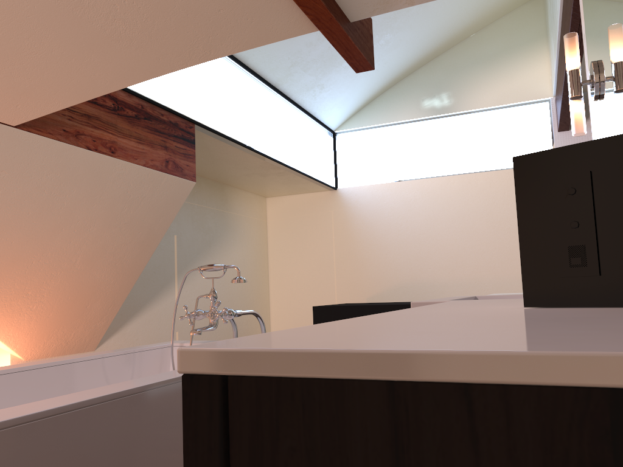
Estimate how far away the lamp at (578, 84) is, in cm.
171.1
